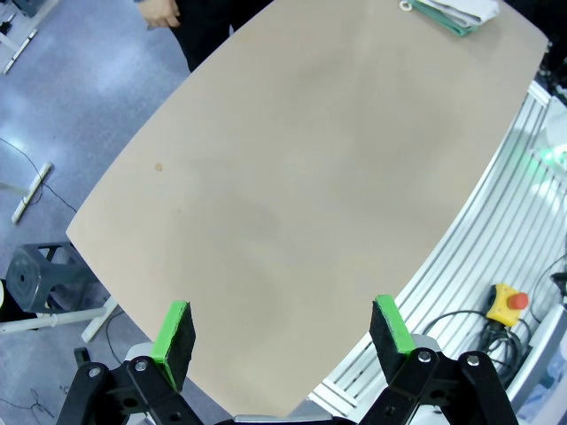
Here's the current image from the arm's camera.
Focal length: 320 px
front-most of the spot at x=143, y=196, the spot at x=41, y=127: spot at x=143, y=196
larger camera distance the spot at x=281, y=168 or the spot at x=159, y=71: spot at x=159, y=71
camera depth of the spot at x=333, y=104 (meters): 0.585
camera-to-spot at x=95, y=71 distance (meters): 1.760
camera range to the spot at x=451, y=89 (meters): 0.566
